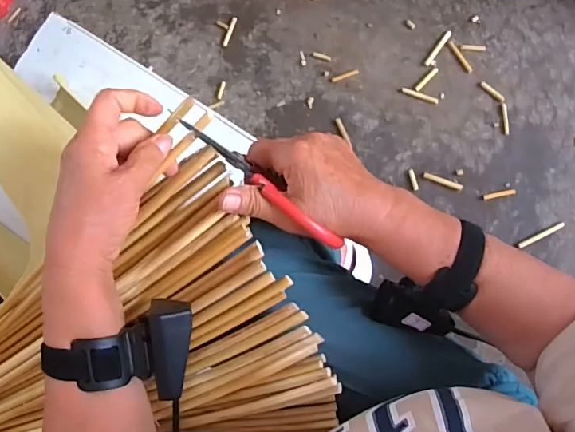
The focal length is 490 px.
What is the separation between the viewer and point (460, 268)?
342 mm

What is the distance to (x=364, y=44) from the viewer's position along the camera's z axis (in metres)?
0.83

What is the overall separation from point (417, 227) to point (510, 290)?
0.282 ft

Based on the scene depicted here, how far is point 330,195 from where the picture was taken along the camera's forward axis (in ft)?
1.11

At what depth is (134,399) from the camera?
0.30m

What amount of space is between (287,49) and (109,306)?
2.223 feet

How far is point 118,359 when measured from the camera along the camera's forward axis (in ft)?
0.95

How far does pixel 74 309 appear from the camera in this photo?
278 millimetres

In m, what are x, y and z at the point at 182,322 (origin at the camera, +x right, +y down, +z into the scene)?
(-0.068, 0.073, 0.321)

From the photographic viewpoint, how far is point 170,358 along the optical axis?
0.32m

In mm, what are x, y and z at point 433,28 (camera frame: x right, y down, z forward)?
(273, -324, 816)

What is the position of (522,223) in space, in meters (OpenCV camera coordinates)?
(0.405, 0.031, 0.780)

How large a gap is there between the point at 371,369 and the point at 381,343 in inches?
0.88

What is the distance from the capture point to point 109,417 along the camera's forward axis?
282 mm

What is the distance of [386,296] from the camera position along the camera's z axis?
0.39 meters

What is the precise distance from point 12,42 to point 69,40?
427 millimetres
